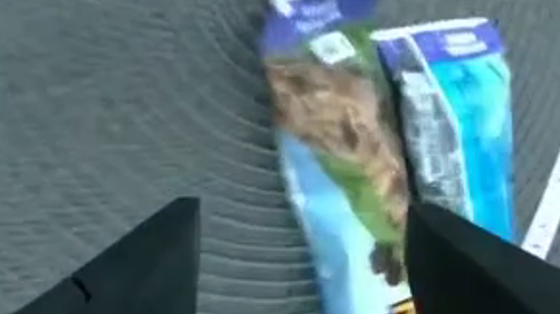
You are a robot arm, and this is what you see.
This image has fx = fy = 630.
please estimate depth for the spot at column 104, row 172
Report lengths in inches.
6.2
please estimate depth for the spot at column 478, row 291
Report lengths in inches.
3.1
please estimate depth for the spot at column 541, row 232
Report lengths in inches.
8.7
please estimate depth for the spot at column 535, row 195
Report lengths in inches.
8.6
